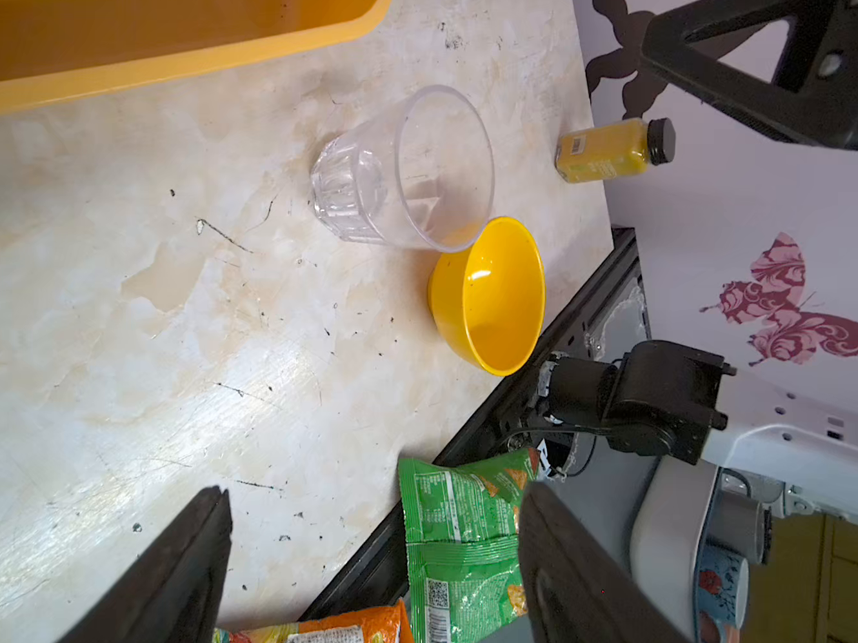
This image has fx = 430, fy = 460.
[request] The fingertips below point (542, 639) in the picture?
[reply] no
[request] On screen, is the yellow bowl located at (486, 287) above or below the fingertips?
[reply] above
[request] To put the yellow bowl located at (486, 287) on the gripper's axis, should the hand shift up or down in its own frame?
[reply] down
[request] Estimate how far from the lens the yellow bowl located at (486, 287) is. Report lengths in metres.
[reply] about 0.374 m
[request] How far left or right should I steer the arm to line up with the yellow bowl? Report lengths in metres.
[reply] right: 0.106 m
